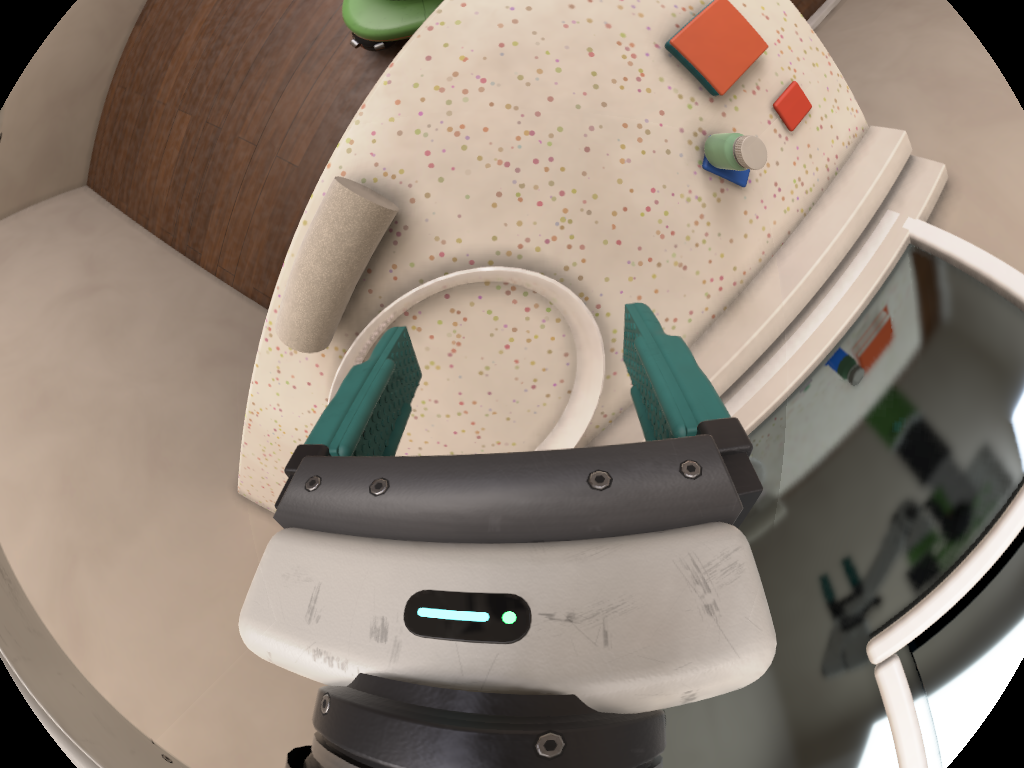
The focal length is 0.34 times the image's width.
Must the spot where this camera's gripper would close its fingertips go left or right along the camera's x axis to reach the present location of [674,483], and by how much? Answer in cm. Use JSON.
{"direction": "right", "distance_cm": 2.7}

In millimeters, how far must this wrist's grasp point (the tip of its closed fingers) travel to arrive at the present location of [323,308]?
379

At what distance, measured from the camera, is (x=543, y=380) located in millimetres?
615

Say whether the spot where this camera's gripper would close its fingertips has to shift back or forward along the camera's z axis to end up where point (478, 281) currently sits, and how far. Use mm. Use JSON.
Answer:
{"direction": "forward", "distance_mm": 353}

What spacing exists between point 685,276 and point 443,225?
0.390m

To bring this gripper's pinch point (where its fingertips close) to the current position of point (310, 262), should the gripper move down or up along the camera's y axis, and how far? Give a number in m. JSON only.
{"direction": "up", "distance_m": 0.134}

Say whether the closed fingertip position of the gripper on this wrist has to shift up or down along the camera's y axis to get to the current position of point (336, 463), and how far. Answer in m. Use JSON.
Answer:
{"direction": "down", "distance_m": 0.037}

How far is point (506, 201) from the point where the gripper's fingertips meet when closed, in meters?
0.374

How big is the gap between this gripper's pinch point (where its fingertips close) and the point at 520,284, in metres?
0.377

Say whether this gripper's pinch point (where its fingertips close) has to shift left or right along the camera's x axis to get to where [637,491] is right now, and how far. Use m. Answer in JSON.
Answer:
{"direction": "right", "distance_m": 0.020}

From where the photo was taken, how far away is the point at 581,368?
0.589 metres

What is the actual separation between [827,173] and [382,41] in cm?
128.4

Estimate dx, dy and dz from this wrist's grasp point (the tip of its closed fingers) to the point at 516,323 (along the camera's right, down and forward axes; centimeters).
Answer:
(0.5, -7.7, 39.9)

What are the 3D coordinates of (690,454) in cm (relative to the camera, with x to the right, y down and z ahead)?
(3.5, 1.4, 6.1)

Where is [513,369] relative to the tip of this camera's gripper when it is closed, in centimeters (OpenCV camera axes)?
(0.1, -0.6, 44.8)

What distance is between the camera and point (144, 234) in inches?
39.66

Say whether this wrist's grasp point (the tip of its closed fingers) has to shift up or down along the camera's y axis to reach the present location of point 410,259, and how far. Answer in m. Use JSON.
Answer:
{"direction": "up", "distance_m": 0.166}

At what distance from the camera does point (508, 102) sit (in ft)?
1.184

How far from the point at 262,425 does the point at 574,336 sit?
701 mm

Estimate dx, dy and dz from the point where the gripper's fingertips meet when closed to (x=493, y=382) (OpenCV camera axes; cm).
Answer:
(-3.4, 1.6, 46.2)
